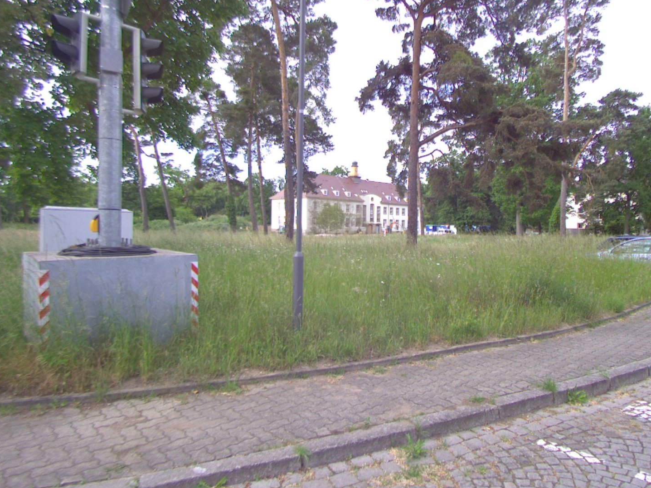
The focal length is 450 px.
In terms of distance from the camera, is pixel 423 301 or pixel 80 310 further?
pixel 423 301

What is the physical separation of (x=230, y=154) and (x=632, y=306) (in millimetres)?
55318

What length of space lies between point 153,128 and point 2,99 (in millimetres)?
9563

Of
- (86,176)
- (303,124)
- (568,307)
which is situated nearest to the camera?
(303,124)

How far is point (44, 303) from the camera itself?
410 centimetres

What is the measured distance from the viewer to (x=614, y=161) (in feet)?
173

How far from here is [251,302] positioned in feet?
19.0

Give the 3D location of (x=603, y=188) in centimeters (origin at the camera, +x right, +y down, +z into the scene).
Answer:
(3590, -689, 5526)

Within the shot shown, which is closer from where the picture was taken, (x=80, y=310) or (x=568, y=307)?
(x=80, y=310)

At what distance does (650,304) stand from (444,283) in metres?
4.75

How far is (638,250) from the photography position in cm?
1096

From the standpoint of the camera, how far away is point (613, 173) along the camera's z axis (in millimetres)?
55266

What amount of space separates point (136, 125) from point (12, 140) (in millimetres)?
5353

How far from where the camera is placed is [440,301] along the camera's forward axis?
6230mm

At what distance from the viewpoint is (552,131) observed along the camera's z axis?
14772 mm

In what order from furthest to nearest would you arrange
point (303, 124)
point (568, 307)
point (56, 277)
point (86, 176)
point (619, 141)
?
point (619, 141)
point (86, 176)
point (568, 307)
point (303, 124)
point (56, 277)

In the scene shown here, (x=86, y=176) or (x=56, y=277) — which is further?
(x=86, y=176)

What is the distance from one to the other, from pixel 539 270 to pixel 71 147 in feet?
56.7

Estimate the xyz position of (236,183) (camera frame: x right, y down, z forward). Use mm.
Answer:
(-11224, -7509, 58478)

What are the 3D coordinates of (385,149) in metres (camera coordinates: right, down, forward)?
(9.09, -13.82, 67.33)

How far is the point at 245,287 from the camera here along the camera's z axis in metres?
6.28

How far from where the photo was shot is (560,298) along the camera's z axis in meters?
7.21

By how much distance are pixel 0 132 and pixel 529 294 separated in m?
15.4
